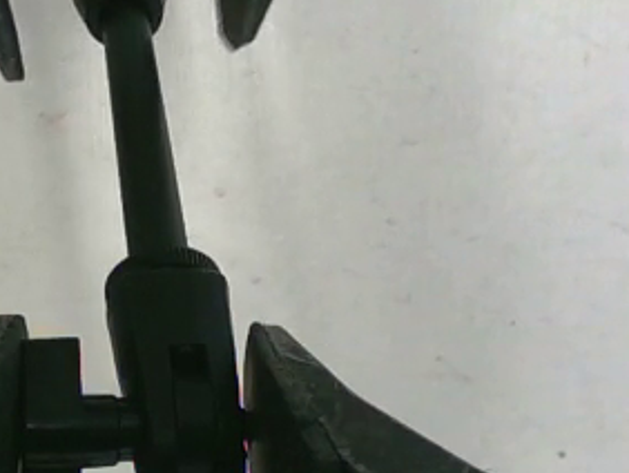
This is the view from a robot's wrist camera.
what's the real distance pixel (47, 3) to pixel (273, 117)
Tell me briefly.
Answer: ~10.5 cm
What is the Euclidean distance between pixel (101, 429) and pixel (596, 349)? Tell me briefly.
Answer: Somewhere around 35.5 cm.
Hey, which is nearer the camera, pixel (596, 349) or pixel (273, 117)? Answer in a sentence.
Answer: The nearer one is pixel (273, 117).
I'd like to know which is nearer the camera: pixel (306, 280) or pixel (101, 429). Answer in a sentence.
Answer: Pretty sure it's pixel (101, 429).
